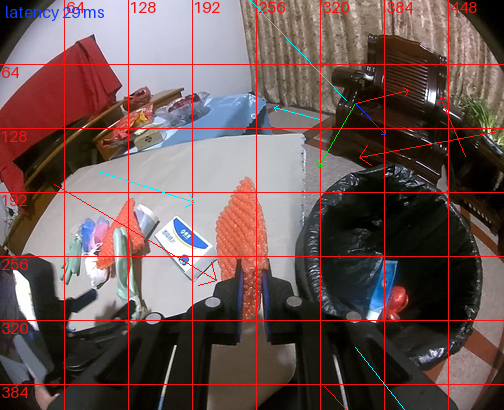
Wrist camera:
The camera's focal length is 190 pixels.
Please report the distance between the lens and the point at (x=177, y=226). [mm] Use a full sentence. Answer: The point at (x=177, y=226) has a depth from the camera of 300 millimeters.
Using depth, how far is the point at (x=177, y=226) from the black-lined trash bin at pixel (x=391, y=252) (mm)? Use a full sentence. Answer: The point at (x=177, y=226) and the black-lined trash bin at pixel (x=391, y=252) sit about 427 millimeters from each other.
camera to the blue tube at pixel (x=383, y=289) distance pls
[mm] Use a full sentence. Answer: The blue tube at pixel (x=383, y=289) lies at roughly 312 millimeters from the camera.
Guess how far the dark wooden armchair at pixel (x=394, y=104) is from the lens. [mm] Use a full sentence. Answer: The z-distance from the camera to the dark wooden armchair at pixel (x=394, y=104) is 1039 millimeters.
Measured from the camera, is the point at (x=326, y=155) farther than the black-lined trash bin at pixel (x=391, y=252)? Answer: Yes.
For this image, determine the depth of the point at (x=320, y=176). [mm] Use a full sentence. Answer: The point at (x=320, y=176) has a depth from the camera of 1139 millimeters.
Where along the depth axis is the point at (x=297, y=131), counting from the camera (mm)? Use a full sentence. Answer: From the viewpoint of this photo, the point at (x=297, y=131) is 1587 millimeters away.
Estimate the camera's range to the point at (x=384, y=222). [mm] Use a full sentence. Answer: In camera coordinates, the point at (x=384, y=222) has a depth of 338 millimeters.
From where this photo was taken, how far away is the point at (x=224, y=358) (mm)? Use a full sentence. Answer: The point at (x=224, y=358) has a depth from the camera of 187 millimeters.
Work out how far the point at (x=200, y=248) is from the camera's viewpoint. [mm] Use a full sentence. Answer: The image puts the point at (x=200, y=248) at a depth of 261 millimeters.
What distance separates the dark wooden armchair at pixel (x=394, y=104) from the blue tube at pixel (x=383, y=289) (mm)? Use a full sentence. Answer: A string stretched from the dark wooden armchair at pixel (x=394, y=104) to the blue tube at pixel (x=383, y=289) would measure 1527 millimeters.
